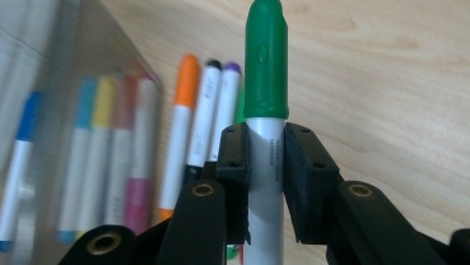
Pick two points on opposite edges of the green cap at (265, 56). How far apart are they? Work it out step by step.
Real size ≈ 1.5 cm
Edges: (246, 56), (287, 56)
Size in the image = 287 − 246 = 41 px
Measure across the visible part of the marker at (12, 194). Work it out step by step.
Real size ≈ 13.7 cm
Edges: (0, 251), (36, 92)
Size in the image = √((36 − 0)² + (251 − 92)²) = 163 px
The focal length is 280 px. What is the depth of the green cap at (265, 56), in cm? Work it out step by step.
Depth = focal length × real size / size in the image = 280 × 1.5 / 41 = 10.2 cm
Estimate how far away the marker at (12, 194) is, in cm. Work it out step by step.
Depth = focal length × real size / size in the image = 280 × 13.7 / 163 = 23.5 cm
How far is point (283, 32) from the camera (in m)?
0.099
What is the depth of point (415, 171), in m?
0.196
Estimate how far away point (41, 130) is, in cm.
11.1
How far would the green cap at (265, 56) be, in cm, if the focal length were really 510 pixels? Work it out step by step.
Depth = focal length × real size / size in the image = 510 × 1.5 / 41 = 18.7 cm
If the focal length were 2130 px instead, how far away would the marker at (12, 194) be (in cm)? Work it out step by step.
Depth = focal length × real size / size in the image = 2130 × 13.7 / 163 = 179.0 cm
